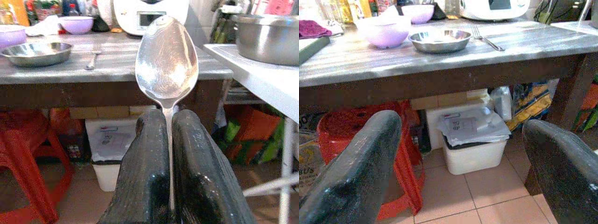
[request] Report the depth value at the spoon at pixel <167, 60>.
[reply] 125 millimeters
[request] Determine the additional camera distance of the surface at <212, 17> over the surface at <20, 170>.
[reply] 357 millimeters
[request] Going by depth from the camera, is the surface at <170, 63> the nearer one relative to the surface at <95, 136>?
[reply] yep
